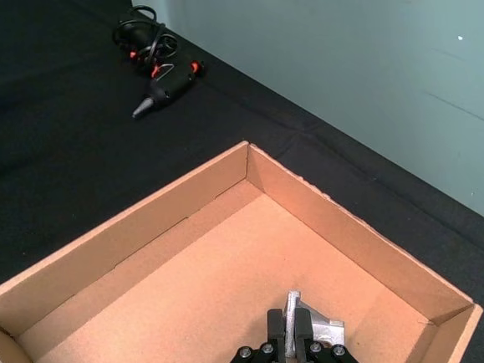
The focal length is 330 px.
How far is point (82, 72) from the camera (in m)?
0.38
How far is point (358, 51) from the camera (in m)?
0.59
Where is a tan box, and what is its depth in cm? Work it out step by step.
Location: (139, 313)
Endpoints: (25, 271), (432, 271)
Span in the image = 432 - 25 = 407 px
Real span ≈ 24.0 cm
Distance = focal length · real span / span in the image = 330 · 24.0 / 407 = 19.5 cm
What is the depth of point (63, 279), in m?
0.20
